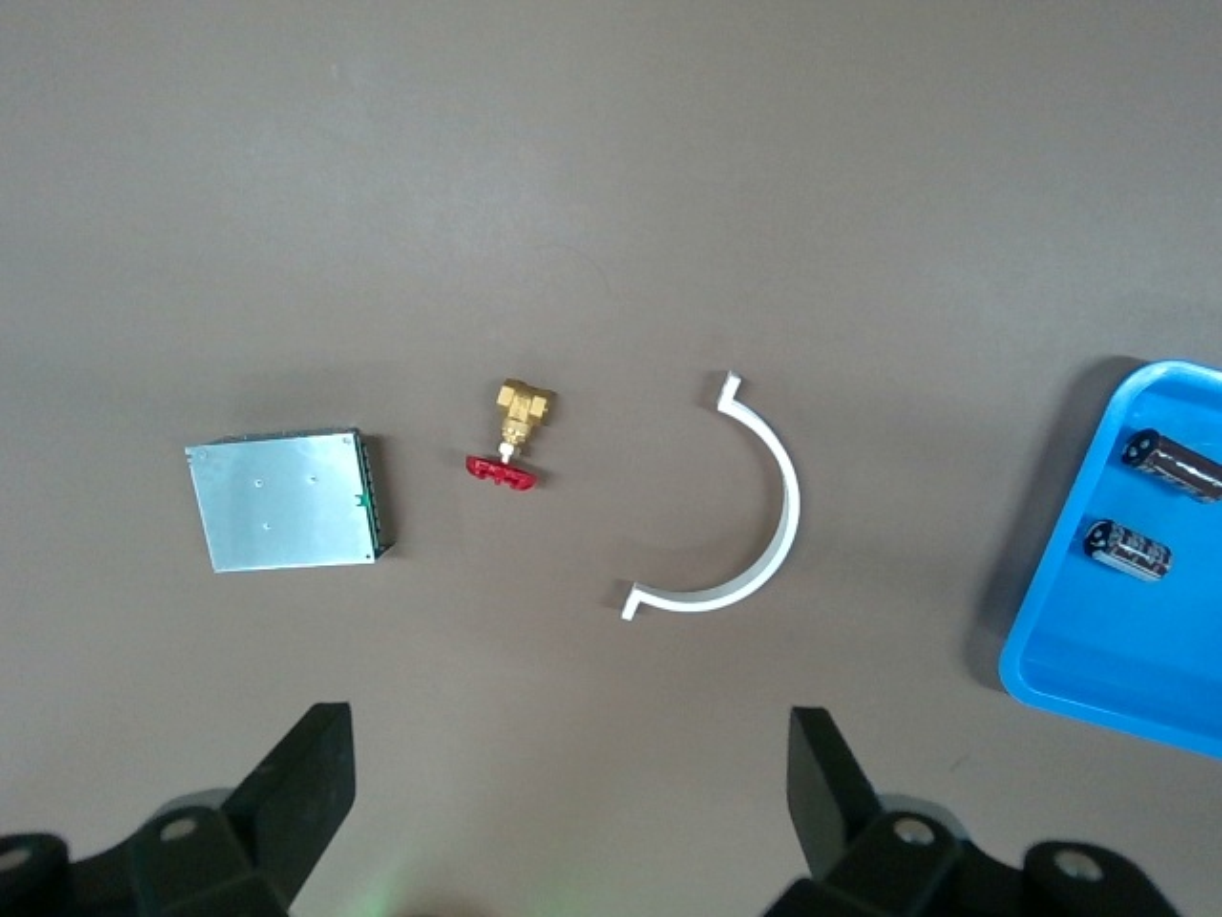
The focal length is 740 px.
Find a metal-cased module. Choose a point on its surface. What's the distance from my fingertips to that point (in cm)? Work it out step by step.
Where the fingertips would meet: at (570, 746), depth ≈ 16.4 cm
Metal-cased module: at (287, 497), depth ≈ 54.1 cm
Forward = object depth - fingertip depth = 54.1 - 16.4 = 37.7 cm
Right of the fingertips ≈ -23.1 cm
Down from the fingertips ≈ -3.9 cm
Total distance = √(forward² + right² + down²) = √(37.7² + (-23.1)² + (-3.9)²) = 44.4 cm
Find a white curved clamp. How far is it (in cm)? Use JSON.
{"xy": [707, 600], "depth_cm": 55.0}
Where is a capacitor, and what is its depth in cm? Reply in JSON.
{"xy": [1114, 545], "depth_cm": 51.1}
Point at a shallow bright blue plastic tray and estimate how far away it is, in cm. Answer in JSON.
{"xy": [1117, 650], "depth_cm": 55.8}
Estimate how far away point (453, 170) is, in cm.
51.4
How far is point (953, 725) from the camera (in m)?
0.584
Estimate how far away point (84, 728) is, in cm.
64.1
